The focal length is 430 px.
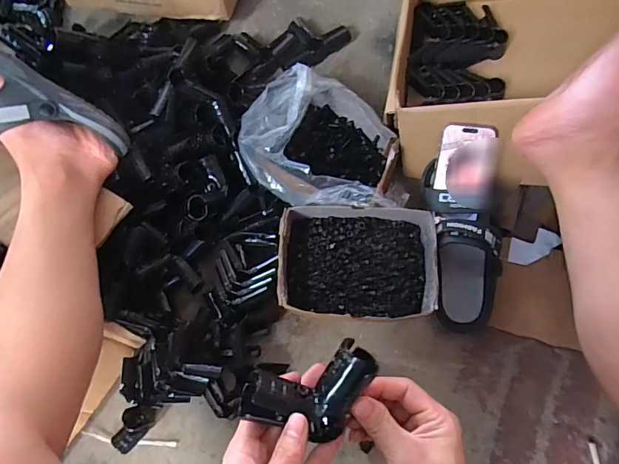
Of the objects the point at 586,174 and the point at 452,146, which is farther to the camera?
the point at 452,146

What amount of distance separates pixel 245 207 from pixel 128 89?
0.24 m

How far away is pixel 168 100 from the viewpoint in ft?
2.00

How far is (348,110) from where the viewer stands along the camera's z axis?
2.313 feet

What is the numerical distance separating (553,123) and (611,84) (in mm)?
65

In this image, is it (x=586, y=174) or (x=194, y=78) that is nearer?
(x=586, y=174)

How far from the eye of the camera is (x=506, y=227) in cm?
63.6

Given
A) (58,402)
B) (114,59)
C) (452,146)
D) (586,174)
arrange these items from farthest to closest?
(114,59), (452,146), (586,174), (58,402)

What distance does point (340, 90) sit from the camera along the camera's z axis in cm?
65.7

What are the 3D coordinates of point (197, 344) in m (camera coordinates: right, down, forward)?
(-0.153, 0.155, 0.588)

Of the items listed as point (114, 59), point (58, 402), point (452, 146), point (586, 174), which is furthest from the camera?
point (114, 59)

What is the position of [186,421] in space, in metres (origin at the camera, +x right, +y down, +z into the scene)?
(-0.176, 0.273, 0.615)

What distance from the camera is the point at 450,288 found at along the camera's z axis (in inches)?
24.75

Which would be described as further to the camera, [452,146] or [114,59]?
[114,59]

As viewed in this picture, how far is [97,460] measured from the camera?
60.1 centimetres

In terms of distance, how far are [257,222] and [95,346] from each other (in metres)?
0.28

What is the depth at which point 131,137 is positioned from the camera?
23.65 inches

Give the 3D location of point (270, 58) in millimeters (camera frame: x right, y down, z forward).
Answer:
(-69, -307, 753)

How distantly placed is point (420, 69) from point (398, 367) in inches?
18.43

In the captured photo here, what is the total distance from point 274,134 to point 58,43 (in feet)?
1.17

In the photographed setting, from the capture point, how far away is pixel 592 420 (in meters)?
0.60

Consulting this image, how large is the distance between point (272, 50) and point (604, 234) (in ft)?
1.90

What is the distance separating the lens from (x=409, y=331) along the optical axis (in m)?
0.63
